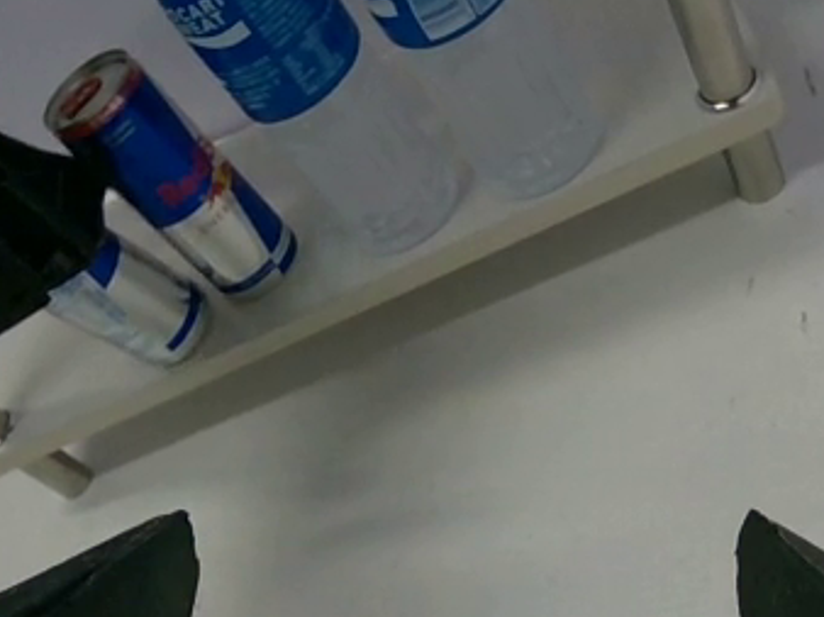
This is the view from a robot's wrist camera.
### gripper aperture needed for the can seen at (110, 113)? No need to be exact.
5 cm.

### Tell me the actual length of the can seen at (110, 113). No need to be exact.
14 cm.

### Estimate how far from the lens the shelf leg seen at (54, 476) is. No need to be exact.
60 cm.

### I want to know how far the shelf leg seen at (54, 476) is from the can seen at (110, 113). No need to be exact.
27 cm.

